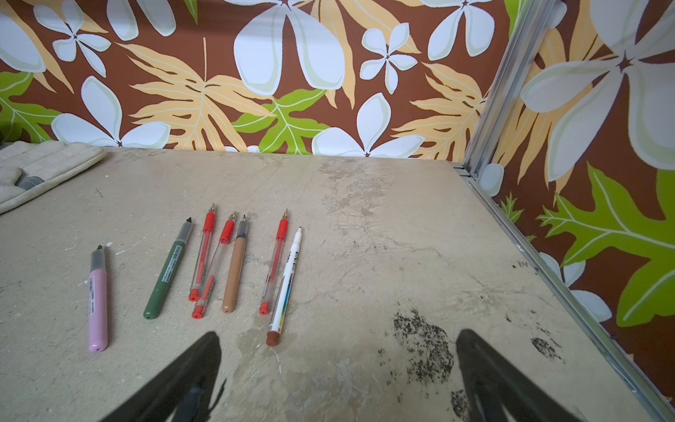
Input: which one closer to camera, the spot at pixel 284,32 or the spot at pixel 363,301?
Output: spot at pixel 363,301
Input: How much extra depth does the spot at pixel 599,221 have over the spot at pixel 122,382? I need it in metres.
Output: 0.108
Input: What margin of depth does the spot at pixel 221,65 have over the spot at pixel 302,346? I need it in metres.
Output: 0.209
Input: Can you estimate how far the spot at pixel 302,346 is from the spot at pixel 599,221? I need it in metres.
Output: 0.359
